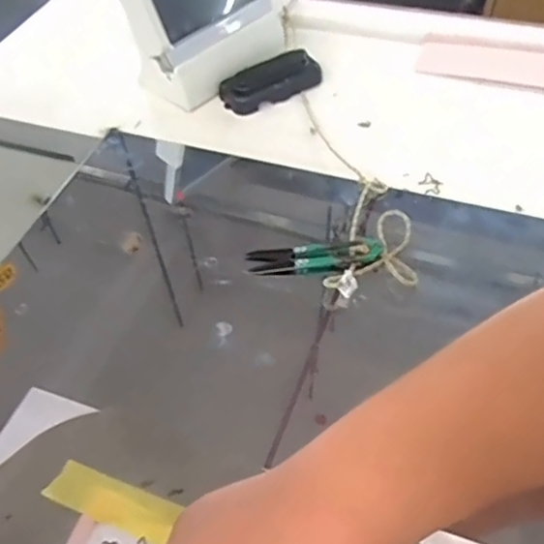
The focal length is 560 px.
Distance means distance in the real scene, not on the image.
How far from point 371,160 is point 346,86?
0.117 m

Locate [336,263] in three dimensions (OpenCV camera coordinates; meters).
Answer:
(0.050, -0.006, 0.430)

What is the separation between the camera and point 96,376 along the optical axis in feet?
1.272

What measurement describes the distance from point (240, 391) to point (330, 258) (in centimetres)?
12.6

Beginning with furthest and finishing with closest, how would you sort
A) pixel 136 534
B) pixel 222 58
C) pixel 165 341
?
pixel 222 58 → pixel 165 341 → pixel 136 534

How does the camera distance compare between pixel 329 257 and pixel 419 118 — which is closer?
pixel 329 257

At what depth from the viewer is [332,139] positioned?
54.0 centimetres

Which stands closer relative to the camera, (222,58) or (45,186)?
(45,186)

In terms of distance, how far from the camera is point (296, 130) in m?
0.554

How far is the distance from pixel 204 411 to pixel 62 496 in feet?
0.319

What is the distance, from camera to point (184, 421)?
36.2 centimetres

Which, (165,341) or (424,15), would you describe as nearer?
(165,341)

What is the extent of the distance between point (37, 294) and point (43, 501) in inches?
6.19

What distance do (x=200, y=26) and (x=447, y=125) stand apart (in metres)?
0.264

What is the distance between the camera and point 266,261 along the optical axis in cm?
43.5

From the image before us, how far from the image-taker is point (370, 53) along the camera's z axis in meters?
0.632

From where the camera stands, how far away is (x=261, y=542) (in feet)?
0.748

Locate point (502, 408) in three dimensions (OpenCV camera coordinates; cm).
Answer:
(10.9, 6.4, 26.4)

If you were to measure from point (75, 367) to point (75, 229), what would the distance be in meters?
0.123

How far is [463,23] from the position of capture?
0.633 metres

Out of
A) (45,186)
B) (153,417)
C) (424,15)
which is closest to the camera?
(153,417)

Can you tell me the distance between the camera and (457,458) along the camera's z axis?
0.248m

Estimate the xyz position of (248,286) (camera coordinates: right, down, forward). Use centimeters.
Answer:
(-1.8, 1.1, 42.3)
